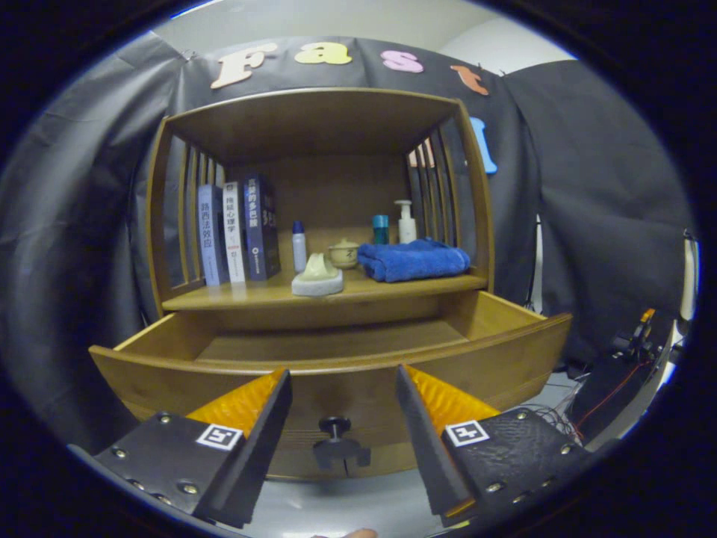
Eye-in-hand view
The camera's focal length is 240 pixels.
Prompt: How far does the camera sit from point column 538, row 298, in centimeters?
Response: 99.9 cm

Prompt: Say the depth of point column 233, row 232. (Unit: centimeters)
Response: 48.5 cm

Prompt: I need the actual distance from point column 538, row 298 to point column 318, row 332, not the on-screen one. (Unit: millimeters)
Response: 1139 mm

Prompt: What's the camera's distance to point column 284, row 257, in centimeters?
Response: 66.8 cm

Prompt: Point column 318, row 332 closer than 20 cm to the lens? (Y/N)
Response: N

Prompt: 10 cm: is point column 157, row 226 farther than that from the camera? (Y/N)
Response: Y

